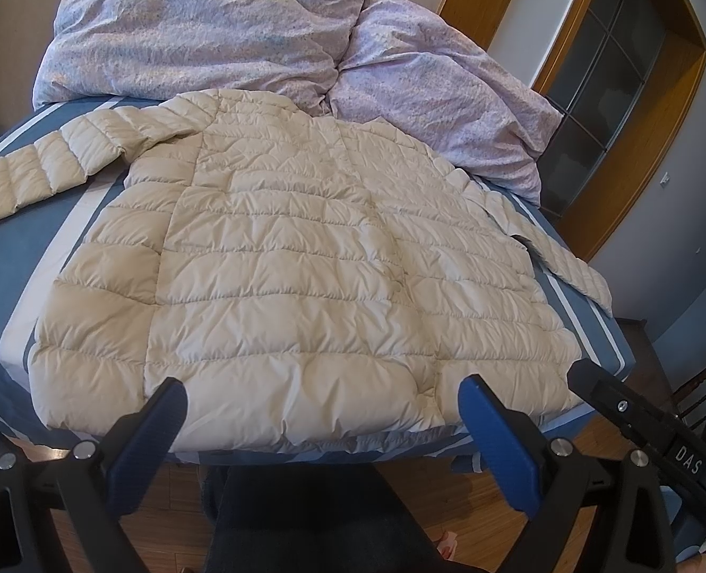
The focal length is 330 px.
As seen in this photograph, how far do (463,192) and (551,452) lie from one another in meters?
0.521

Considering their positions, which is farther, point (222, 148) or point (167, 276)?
point (222, 148)

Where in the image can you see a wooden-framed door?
[634, 81]

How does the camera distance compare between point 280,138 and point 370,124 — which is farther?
point 370,124

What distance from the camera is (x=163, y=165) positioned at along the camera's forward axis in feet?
0.910

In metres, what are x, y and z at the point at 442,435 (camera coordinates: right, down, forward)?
(0.071, 0.113, 0.225)

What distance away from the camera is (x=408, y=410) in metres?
0.194

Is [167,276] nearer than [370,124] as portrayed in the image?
Yes

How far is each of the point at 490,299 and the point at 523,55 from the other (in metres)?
0.799

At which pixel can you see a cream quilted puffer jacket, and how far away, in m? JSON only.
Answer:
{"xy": [304, 282], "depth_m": 0.233}

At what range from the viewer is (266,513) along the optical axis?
31.7 centimetres

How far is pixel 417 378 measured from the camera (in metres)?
0.217

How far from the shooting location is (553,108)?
688 millimetres

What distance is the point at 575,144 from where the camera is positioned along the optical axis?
4.062ft

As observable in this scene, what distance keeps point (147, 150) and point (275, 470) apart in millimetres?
439

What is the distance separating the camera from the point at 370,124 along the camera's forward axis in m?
0.550

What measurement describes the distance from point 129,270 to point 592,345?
0.586m

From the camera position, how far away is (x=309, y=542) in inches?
11.59

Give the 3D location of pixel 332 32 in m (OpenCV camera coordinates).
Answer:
(-0.027, -0.486, 0.484)
